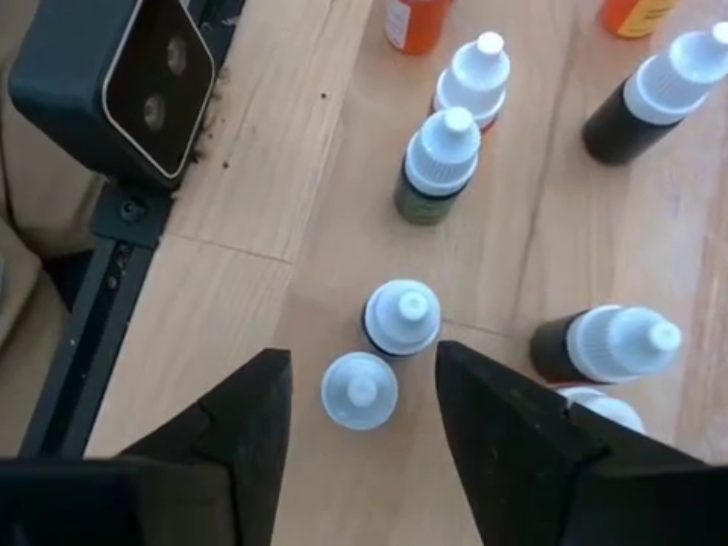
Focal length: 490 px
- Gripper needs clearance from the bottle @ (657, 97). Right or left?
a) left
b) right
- a) left
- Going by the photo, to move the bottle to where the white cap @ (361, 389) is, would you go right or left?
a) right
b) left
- b) left
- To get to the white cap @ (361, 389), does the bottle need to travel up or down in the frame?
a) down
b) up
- a) down
